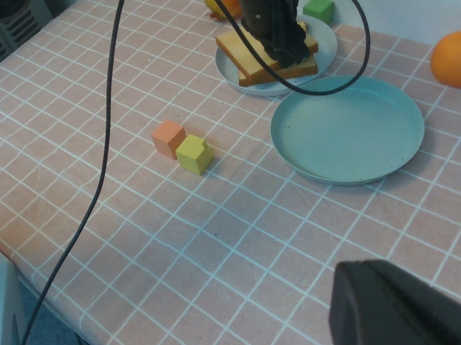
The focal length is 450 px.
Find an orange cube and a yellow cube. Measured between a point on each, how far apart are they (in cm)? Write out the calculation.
Orange cube: pixel (169, 135), depth ≈ 62.6 cm
Yellow cube: pixel (194, 154), depth ≈ 59.6 cm
Offset across the image ≈ 4.4 cm
Depth offset = 62.6 - 59.6 = 3.0 cm
Total distance = sqrt(offset across the image^2 + depth offset^2) = sqrt(4.4^2 + 3.0^2) = 5.3 cm
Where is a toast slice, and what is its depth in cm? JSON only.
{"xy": [306, 68], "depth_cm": 66.5}
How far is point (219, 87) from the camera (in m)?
0.714
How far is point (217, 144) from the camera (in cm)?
64.1
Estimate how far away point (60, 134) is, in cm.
73.4
